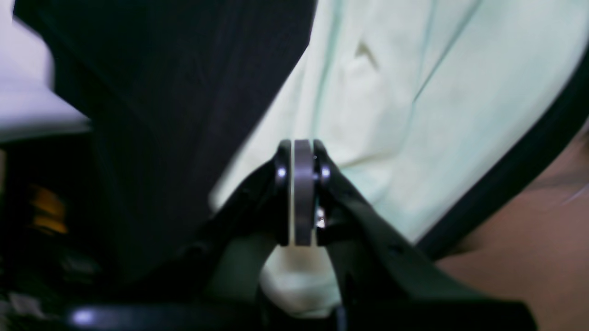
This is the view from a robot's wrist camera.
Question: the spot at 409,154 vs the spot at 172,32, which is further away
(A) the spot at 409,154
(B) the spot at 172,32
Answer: (B)

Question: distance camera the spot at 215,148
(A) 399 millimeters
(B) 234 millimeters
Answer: (B)

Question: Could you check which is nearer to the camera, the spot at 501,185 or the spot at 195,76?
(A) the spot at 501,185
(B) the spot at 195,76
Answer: (A)

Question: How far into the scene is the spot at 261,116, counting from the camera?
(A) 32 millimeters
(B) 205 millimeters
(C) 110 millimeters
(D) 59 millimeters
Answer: (B)

